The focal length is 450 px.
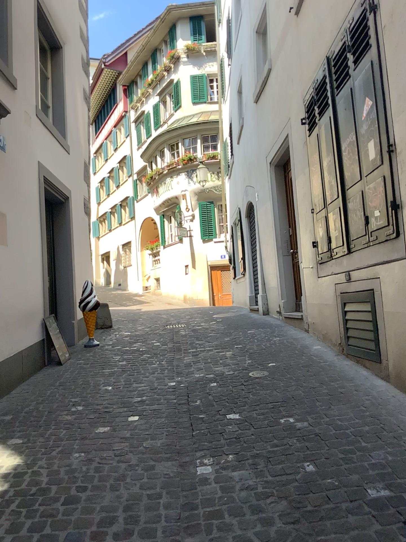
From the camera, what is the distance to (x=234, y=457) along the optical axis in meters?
2.70

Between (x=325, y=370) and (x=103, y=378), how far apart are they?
2.18 m

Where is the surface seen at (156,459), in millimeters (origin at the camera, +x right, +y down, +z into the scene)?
(-288, 1156, 2744)

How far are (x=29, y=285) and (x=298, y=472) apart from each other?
3.61 meters

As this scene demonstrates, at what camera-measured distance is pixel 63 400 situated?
3.93 meters

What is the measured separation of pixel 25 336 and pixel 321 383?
3.07m

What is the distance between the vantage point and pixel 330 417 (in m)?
3.15

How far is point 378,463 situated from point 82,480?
1.63m

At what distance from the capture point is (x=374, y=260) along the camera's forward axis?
148 inches

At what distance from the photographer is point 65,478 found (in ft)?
8.36

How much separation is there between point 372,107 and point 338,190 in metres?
1.09

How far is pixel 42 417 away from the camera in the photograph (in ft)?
11.7

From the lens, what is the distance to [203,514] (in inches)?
84.7

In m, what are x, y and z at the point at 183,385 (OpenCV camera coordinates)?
(-0.19, 1.08, 4.21)

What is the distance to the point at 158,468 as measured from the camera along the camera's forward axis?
2.63 meters

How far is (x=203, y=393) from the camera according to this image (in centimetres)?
393

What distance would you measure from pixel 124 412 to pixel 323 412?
1.52 m

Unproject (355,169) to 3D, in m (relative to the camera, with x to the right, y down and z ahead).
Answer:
(1.36, -0.90, 4.06)
